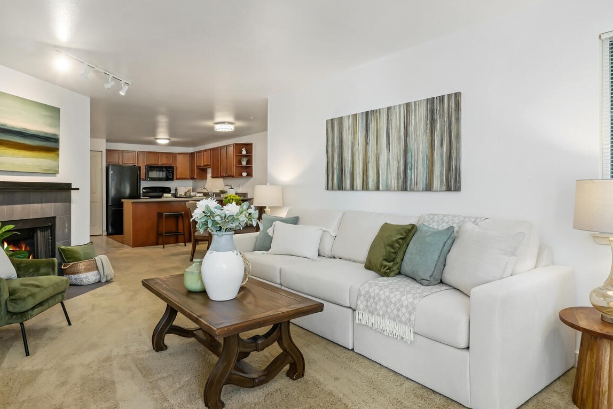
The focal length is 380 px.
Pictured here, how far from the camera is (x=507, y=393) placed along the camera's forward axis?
1.92 meters

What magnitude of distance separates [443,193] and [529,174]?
66 centimetres

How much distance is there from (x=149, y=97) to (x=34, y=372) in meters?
3.54

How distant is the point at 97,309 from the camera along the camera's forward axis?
351 cm

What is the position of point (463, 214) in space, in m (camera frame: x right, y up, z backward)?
(1.22, -0.07, -3.03)

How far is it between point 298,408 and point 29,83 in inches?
170

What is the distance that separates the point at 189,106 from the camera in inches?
212

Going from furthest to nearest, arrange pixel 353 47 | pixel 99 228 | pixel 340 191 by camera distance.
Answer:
pixel 99 228
pixel 340 191
pixel 353 47

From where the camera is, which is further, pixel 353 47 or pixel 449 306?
pixel 353 47

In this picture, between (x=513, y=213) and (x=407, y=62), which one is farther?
(x=407, y=62)

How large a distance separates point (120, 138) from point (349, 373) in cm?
802

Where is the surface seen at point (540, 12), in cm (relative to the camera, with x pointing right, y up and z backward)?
(156, 129, -255)

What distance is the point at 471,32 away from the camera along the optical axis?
2918 millimetres

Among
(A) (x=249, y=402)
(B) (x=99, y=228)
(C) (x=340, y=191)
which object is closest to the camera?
(A) (x=249, y=402)

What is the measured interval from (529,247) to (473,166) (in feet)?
2.58

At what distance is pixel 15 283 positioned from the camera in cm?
259

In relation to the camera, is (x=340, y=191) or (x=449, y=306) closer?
(x=449, y=306)

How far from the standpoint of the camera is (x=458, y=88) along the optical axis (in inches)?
119

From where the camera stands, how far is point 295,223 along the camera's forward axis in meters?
4.07

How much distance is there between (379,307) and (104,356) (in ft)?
5.96

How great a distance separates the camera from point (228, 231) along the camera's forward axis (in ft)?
7.45

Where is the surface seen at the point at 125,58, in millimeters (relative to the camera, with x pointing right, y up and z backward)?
(-1675, 1353, -3441)

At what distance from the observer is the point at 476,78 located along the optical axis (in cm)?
291
